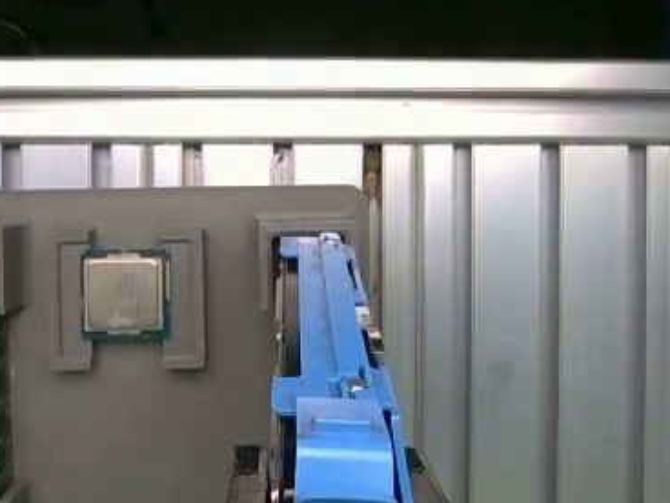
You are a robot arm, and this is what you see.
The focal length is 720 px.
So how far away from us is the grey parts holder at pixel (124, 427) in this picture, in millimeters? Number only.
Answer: 309
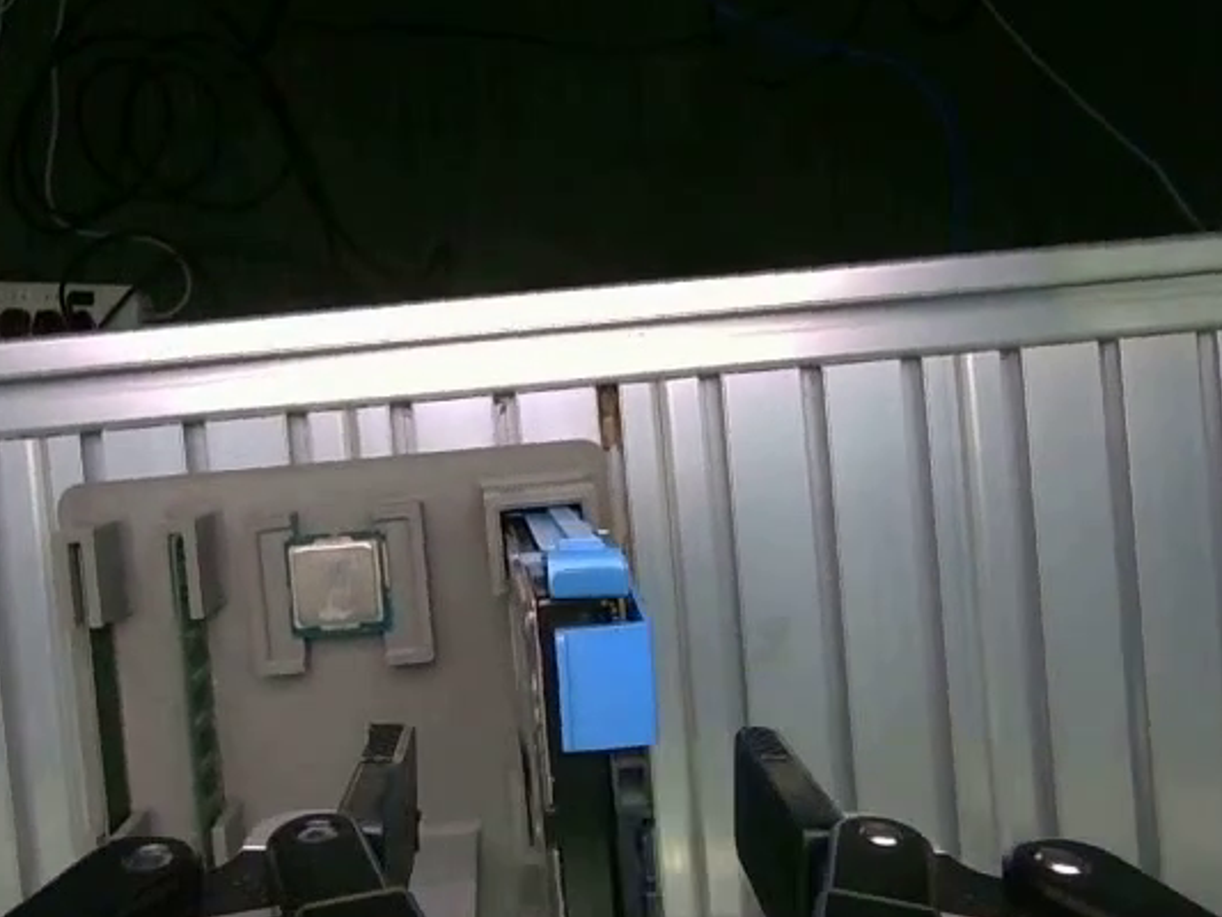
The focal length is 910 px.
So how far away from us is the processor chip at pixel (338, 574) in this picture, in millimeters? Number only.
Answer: 327
